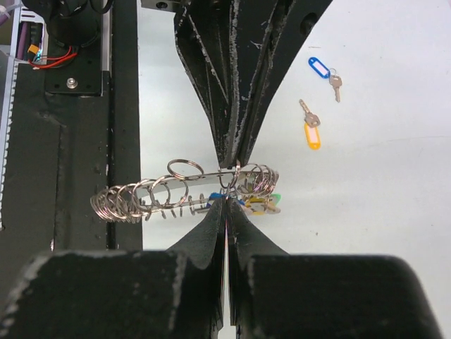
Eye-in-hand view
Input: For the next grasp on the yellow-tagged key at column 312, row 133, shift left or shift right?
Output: right
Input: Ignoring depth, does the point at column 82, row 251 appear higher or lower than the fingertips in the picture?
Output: lower
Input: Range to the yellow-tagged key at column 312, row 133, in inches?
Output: 17.8 in
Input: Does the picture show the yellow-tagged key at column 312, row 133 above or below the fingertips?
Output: above
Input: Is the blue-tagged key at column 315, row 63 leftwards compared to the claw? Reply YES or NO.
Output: NO
